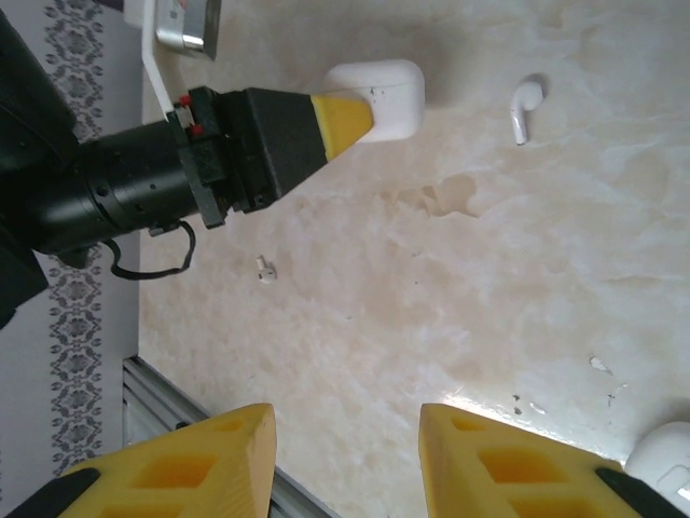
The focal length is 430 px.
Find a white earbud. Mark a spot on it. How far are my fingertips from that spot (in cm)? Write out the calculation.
Where the fingertips would meet: pixel (348, 424), depth ≈ 9.3 cm
White earbud: pixel (528, 96), depth ≈ 23.6 cm
Forward = object depth − fingertip depth = 23.6 − 9.3 = 14.3 cm
Right of the fingertips ≈ 10.2 cm
Down from the fingertips ≈ -12.9 cm
Straight-line distance = √(forward² + right² + down²) = √(14.3² + 10.2² + (-12.9)²) = 21.8 cm
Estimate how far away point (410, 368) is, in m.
0.305
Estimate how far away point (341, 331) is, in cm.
35.3
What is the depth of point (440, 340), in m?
0.287
